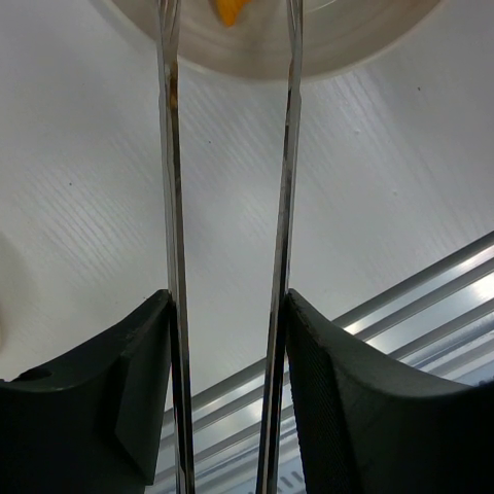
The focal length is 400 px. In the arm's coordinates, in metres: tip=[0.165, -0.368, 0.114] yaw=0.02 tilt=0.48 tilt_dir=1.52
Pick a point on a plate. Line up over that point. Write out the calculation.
Plate: at (347, 31)
Spot straight below the gripper: (222, 215)
Gap right in the picture ≈ 0.062 m
Gap up in the picture ≈ 0.098 m
Picture right, in the arm's axes = (cos(yaw), sin(yaw)) = (cos(0.02), sin(0.02)) = (1.000, 0.020)
Picture up, in the arm's axes = (-sin(yaw), cos(yaw)) = (-0.020, 1.000)
Move = gap right × picture right + gap up × picture up = 0.062 × (1.000, 0.020) + 0.098 × (-0.020, 1.000) = (0.060, 0.099) m
Target = tip + move = (0.165, -0.368) + (0.060, 0.099) = (0.225, -0.269) m
Distance to move = √(0.060² + 0.099²) = 0.116 m
Lined up before the move (within 0.02 m)? 0.116 ≥ 0.02, so no
